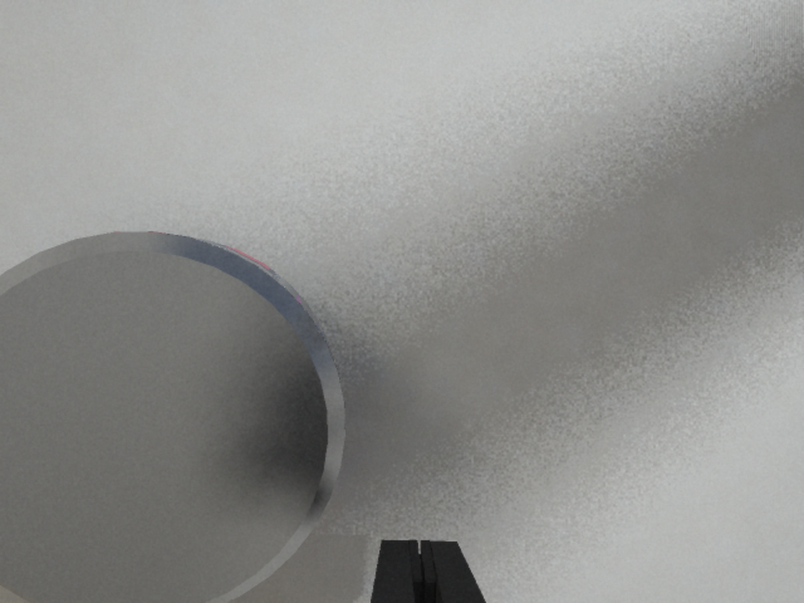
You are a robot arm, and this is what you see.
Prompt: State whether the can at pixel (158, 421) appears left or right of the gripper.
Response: left

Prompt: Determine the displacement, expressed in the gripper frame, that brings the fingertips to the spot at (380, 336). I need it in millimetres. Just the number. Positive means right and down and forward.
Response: -9, -54, 24

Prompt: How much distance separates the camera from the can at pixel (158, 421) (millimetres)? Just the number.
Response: 118

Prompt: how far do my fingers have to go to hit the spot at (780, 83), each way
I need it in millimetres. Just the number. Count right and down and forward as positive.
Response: 113, -129, 40

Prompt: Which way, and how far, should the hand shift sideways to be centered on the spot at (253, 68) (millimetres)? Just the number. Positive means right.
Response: -42

